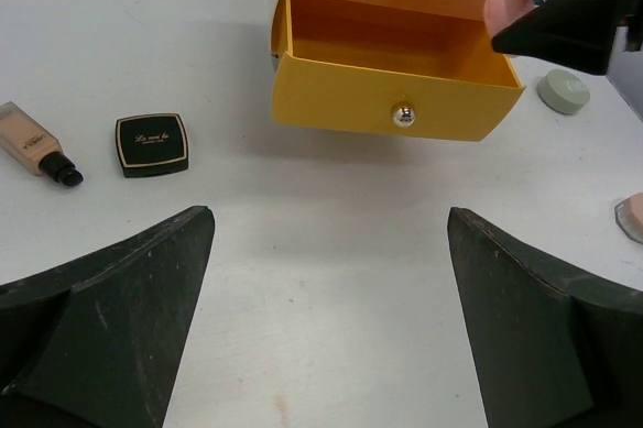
Is the tan bottle located at the right of the gripper, in this picture? Write 1 for yes and 0 for no. 0
How far to the side of the end effector does the black square compact lie? I need it in cm. Left: 18.9 cm.
Camera-to-tan bottle range? I need it in cm. 38.7 cm.
Along the approach axis only, how far from the fingertips to the black square compact? I need it in cm. 21.1 cm.
